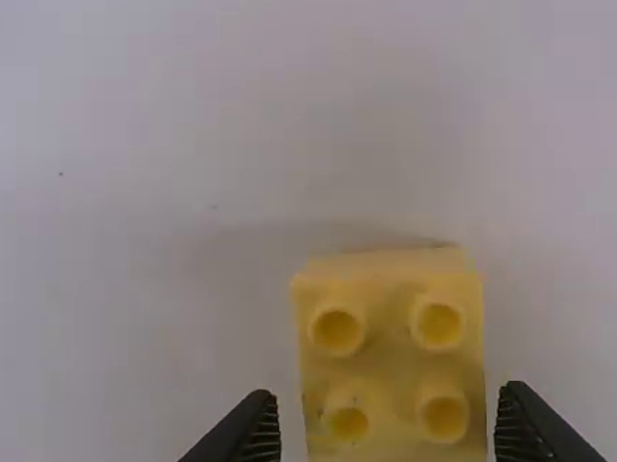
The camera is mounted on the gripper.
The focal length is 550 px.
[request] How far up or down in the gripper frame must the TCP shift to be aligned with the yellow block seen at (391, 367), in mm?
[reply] 13 up
